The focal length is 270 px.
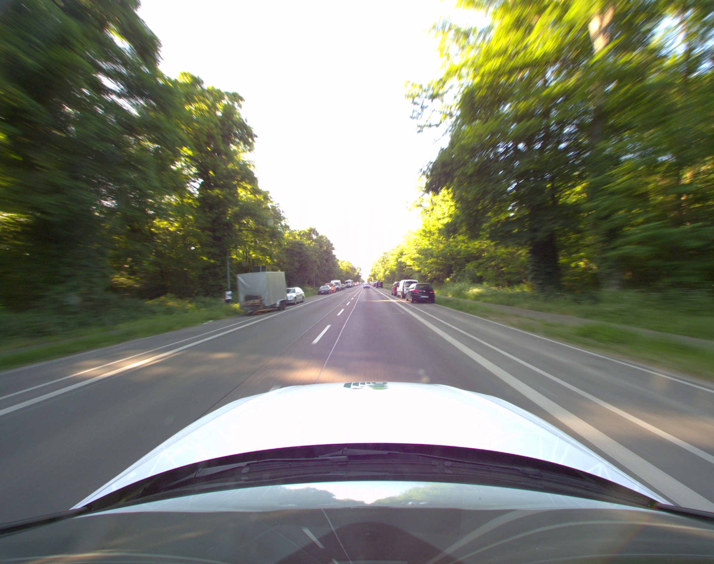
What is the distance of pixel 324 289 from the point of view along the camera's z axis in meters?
42.5

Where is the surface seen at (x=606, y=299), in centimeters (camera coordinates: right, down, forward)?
(956, 74, 1043)

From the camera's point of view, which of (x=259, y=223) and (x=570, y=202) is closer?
(x=570, y=202)

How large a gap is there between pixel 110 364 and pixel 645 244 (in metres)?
16.0

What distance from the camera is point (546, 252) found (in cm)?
1615

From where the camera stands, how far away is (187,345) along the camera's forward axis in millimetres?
7419

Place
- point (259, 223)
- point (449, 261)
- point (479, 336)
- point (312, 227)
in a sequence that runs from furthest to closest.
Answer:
point (312, 227) > point (449, 261) > point (259, 223) > point (479, 336)

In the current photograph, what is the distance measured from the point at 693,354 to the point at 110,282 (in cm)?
2159

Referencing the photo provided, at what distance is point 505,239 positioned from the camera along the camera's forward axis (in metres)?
14.9

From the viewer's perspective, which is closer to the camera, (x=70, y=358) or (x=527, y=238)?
(x=70, y=358)

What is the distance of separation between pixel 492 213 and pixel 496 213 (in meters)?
2.86

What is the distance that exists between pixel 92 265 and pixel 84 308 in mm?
2042

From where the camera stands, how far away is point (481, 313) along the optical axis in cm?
1261

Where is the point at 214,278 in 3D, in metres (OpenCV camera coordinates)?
(-13.17, -0.13, 23.84)

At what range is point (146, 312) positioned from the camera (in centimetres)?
1563

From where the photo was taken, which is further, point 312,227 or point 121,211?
point 312,227

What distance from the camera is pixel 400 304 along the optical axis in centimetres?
1769

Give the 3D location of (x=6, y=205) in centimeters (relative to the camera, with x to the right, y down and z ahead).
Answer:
(-1245, -259, 936)

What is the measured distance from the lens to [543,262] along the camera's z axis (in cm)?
1620

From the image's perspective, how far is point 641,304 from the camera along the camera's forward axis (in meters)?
9.69

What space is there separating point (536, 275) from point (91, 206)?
877 inches

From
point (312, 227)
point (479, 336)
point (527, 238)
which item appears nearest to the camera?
point (479, 336)

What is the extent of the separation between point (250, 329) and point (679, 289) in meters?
15.5
